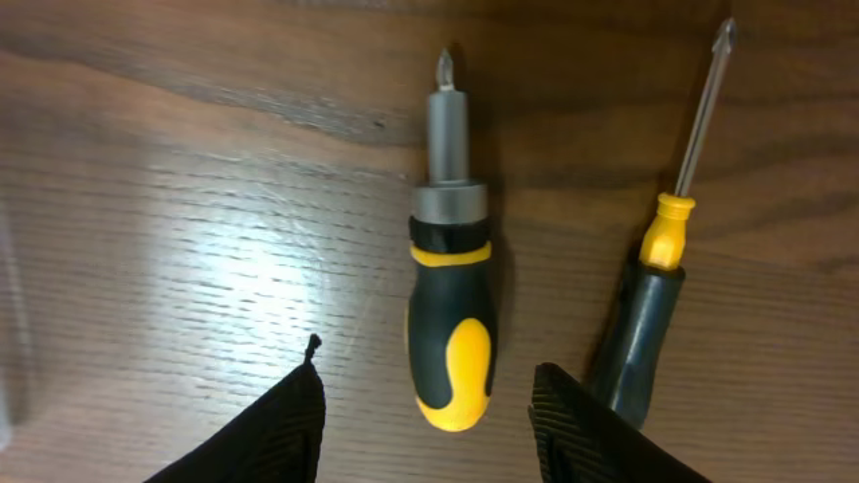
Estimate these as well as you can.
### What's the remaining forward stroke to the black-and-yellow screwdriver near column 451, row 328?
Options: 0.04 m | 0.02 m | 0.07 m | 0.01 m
0.04 m

